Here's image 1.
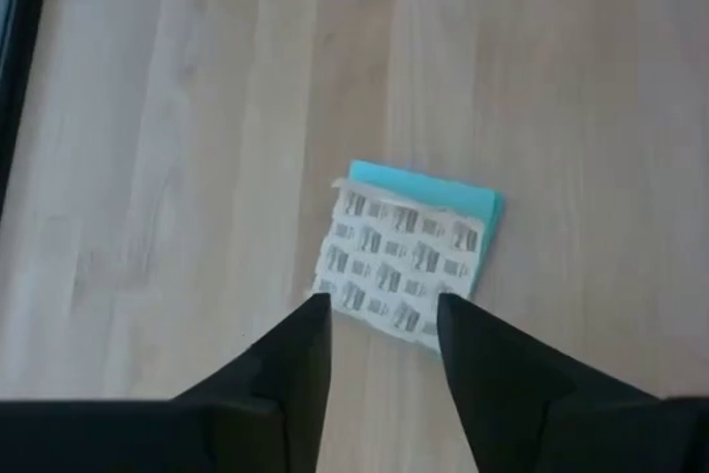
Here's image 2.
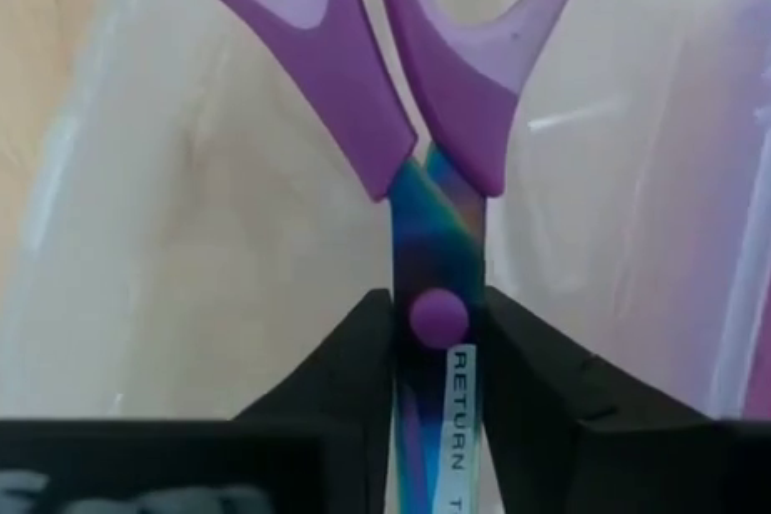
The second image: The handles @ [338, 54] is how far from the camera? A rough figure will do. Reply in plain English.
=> The handles @ [338, 54] sits about 3 inches away.
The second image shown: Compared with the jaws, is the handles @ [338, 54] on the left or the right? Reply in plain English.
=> The handles @ [338, 54]? left.
